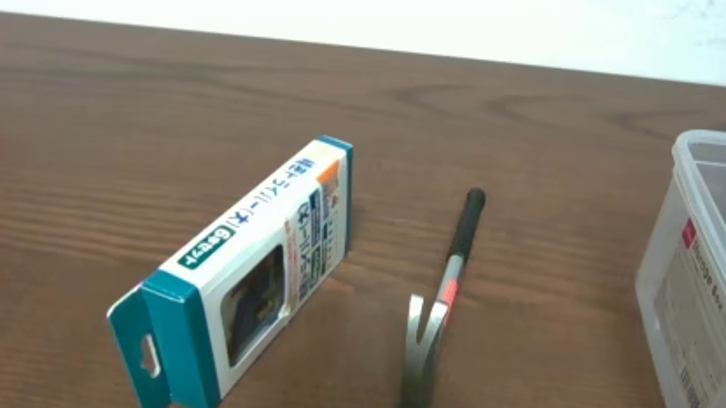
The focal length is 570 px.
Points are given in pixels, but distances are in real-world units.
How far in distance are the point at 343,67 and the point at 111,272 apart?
322 mm

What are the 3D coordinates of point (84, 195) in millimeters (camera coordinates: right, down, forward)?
(-187, -5, 396)

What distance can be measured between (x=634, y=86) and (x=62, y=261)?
20.57 inches

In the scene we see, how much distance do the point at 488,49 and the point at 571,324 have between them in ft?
1.19

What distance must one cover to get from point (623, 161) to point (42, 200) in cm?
42.9

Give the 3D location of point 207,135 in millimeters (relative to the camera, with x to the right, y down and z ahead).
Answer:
(-122, -53, 463)

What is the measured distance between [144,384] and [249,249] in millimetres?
73

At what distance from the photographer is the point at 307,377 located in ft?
0.92

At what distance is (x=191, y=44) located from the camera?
23.81 inches

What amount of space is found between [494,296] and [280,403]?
137mm

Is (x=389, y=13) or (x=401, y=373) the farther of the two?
(x=389, y=13)

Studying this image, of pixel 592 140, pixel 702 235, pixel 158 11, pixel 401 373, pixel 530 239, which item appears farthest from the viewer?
pixel 158 11

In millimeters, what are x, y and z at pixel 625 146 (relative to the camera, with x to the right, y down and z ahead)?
(222, -49, 471)

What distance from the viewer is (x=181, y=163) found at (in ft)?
1.41

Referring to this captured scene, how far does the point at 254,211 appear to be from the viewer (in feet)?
0.85

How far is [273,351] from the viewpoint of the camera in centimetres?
29.2

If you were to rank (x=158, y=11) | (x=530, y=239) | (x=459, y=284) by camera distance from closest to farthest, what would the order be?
(x=459, y=284) → (x=530, y=239) → (x=158, y=11)

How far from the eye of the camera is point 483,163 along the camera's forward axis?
44.2cm

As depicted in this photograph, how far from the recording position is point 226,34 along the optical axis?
0.63 meters

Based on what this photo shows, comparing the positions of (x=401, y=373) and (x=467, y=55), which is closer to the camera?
(x=401, y=373)

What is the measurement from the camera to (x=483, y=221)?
0.39 metres

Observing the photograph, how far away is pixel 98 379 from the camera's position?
277 millimetres

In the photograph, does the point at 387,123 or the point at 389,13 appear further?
the point at 389,13
